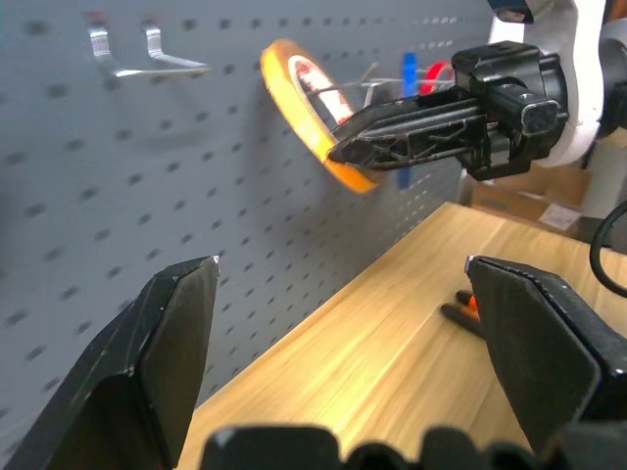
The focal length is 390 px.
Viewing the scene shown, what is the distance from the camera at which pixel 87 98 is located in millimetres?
175

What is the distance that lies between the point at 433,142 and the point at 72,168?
6.86 inches

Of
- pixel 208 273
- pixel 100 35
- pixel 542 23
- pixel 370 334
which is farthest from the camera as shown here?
pixel 370 334

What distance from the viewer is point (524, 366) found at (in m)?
0.080

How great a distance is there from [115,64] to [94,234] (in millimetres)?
86

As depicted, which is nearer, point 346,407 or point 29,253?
point 29,253

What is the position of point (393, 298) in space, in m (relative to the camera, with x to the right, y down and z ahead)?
(0.090, 0.068, 0.436)

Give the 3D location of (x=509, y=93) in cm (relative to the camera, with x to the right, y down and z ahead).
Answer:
(9.0, -6.6, 17.5)

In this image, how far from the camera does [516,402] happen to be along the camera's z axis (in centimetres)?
8.3

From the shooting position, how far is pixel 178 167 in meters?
0.227

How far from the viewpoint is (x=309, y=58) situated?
9.94 inches

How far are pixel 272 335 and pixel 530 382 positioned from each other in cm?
31.0

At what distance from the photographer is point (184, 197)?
23.7 centimetres

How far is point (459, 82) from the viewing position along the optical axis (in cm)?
21.2

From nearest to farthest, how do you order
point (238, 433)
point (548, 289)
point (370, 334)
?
point (238, 433) → point (548, 289) → point (370, 334)

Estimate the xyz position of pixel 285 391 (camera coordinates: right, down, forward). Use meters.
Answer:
(-0.024, 0.132, 0.331)

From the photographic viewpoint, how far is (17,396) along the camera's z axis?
19.9 centimetres

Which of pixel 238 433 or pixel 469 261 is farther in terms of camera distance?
pixel 469 261

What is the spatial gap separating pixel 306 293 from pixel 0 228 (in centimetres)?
26.5

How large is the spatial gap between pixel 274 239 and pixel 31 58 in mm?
201

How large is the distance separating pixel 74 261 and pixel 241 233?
0.379 feet

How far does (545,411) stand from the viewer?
0.240ft
